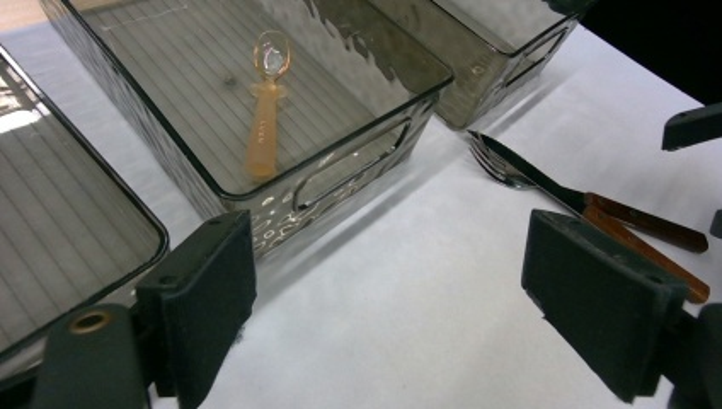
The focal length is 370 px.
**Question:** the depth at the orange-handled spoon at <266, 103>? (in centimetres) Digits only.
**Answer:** 25.7

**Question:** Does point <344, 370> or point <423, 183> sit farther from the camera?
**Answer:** point <423, 183>

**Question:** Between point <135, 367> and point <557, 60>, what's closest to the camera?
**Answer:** point <135, 367>

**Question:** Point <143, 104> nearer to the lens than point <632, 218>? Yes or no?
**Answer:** Yes

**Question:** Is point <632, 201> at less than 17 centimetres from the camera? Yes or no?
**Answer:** No

